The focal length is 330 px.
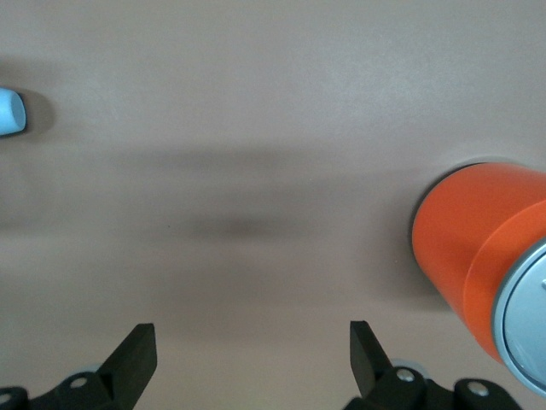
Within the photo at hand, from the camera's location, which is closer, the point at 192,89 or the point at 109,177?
the point at 192,89

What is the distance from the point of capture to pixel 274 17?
39.5 cm

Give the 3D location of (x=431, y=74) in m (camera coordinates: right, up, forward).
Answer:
(0.187, 0.157, 0.392)

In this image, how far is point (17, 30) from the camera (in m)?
0.435

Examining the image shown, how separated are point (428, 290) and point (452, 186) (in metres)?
0.168

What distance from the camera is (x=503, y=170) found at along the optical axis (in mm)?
356

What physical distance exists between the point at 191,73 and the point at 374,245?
335 mm

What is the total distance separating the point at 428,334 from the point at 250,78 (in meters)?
0.440

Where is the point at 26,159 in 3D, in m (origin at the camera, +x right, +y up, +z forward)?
(-0.368, 0.070, 0.483)

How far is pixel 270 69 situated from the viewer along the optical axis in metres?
0.411

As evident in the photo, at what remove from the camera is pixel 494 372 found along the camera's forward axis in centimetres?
48.6

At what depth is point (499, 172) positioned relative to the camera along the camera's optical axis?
35.1cm

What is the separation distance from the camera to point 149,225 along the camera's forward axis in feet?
1.601

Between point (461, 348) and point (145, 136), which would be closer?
point (145, 136)

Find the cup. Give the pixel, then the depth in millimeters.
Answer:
(9,110), 431 millimeters

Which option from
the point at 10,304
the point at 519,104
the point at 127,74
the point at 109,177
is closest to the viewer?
the point at 519,104

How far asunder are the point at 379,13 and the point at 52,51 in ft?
1.387

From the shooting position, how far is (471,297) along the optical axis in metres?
0.279
